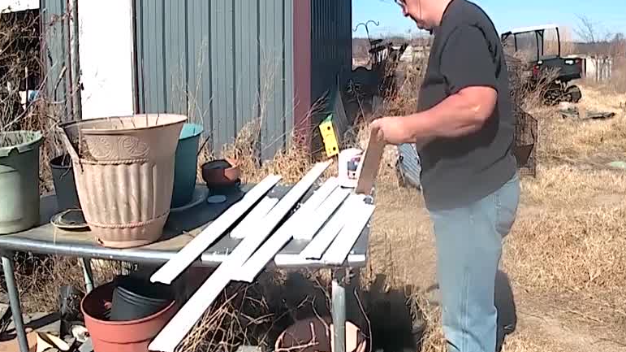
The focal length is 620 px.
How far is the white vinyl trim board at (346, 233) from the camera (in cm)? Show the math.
Edge pixels: (370, 203), (330, 263)
Actual size ≈ 26.6 cm
Size in pixels = √((370 − 330)² + (263 − 203)²) = 72 px
Depth = focal length × actual size ÷ size in pixels = 620 × 26.6 ÷ 72 = 229.1 cm
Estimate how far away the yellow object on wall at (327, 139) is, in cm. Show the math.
Edge pixels: (324, 119), (334, 156)
Actual size ≈ 37.3 cm
Size in pixels = √((334 − 324)² + (156 − 119)²) = 38 px
Depth = focal length × actual size ÷ size in pixels = 620 × 37.3 ÷ 38 = 608.6 cm
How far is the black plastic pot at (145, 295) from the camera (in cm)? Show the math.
Edge pixels: (111, 298), (173, 298)
Actual size ≈ 25.5 cm
Size in pixels = 173 − 111 = 62 px
Depth = focal length × actual size ÷ size in pixels = 620 × 25.5 ÷ 62 = 255.0 cm
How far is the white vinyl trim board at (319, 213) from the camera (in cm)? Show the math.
Edge pixels: (347, 188), (299, 239)
Actual size ≈ 28.8 cm
Size in pixels = √((347 − 299)² + (239 − 188)²) = 70 px
Depth = focal length × actual size ÷ size in pixels = 620 × 28.8 ÷ 70 = 255.1 cm
